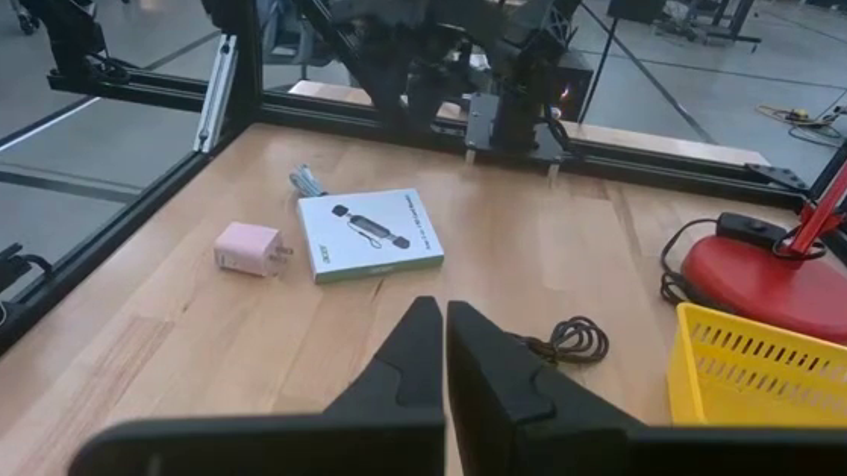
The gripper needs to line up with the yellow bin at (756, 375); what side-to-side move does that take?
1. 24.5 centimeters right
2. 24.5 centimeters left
1. 24.5 centimeters right
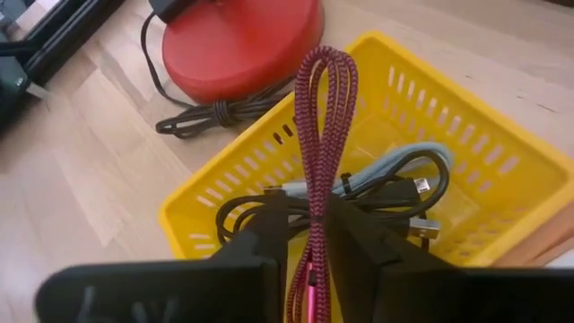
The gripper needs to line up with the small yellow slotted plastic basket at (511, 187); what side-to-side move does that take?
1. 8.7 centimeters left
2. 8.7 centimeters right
2. 8.7 centimeters right
